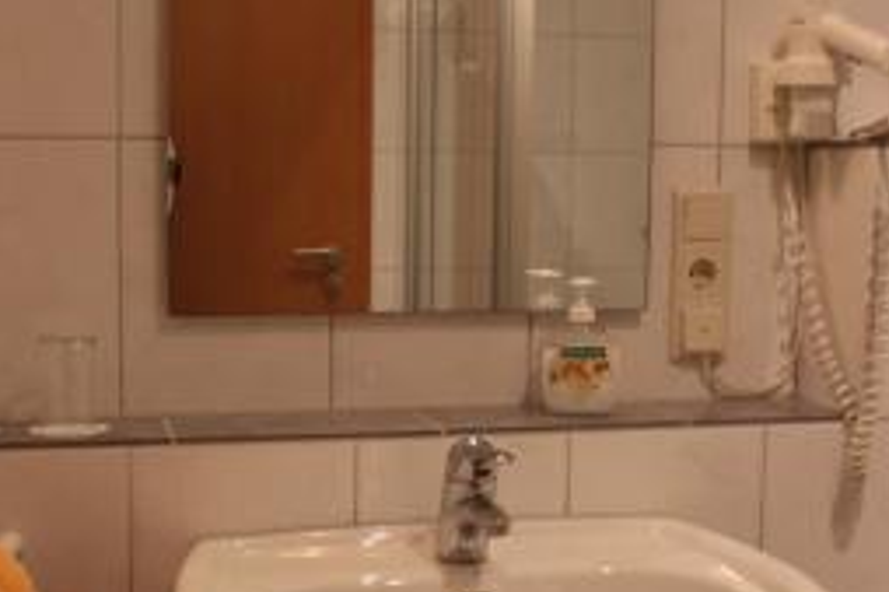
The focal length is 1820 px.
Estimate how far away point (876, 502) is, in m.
1.879
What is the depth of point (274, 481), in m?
1.724
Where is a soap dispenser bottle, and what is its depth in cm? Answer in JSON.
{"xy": [540, 327], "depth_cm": 188.3}
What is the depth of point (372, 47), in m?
1.808
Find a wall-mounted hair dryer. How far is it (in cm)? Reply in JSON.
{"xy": [792, 131], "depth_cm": 187.9}
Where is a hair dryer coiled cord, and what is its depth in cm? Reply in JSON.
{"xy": [813, 299], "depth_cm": 188.3}
